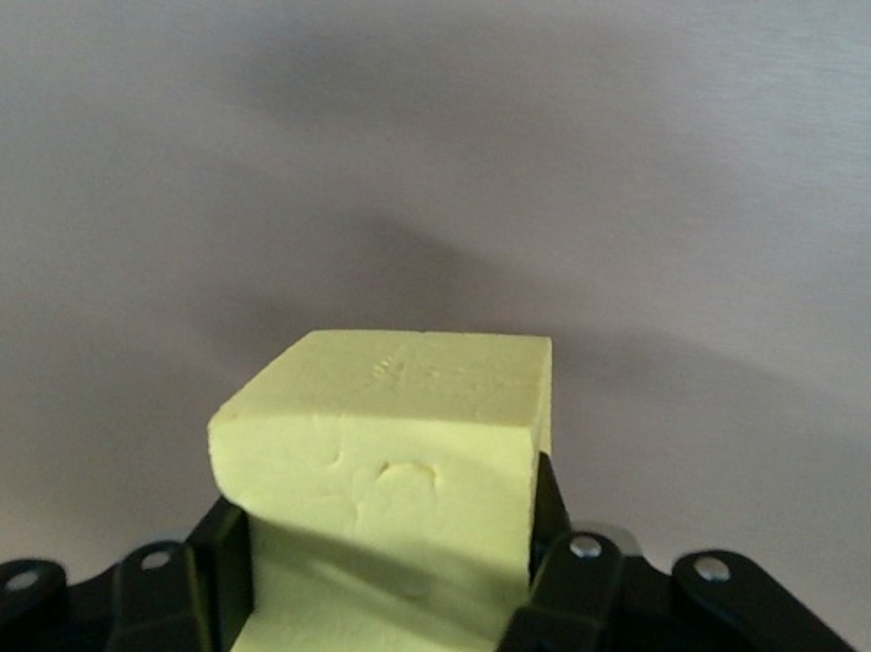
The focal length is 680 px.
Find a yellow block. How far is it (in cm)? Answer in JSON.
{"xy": [378, 450], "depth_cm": 11.6}
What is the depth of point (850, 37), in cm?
19.0
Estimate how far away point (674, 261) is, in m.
0.21
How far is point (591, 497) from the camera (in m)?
0.24
